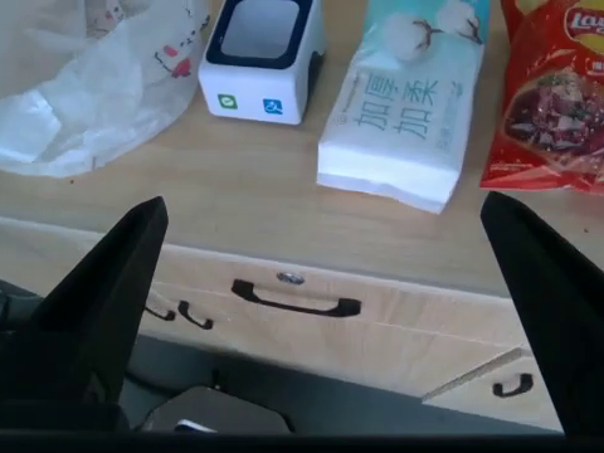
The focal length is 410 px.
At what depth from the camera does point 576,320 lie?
3.20 inches

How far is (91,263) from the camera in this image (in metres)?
0.09

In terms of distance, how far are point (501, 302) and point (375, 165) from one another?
13.5cm

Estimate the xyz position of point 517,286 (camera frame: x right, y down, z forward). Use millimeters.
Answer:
(55, 15, 104)

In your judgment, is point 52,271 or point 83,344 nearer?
point 83,344

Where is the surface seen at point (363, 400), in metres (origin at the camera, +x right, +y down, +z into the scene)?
(0.160, 0.456, 1.074)

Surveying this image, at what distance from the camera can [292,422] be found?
106.3 centimetres

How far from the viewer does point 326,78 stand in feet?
1.37

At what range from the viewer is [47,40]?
0.40 meters

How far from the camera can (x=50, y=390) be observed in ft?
0.21

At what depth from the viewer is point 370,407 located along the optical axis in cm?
106.5

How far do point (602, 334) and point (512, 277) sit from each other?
31 millimetres

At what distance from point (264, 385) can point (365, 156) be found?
950 mm

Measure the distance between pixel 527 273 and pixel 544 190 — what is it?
0.828 ft

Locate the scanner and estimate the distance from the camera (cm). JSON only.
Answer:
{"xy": [261, 57], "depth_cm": 36.0}

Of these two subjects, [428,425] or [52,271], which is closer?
[52,271]

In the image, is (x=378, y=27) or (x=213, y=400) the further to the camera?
(x=213, y=400)

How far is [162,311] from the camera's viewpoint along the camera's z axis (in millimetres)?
653
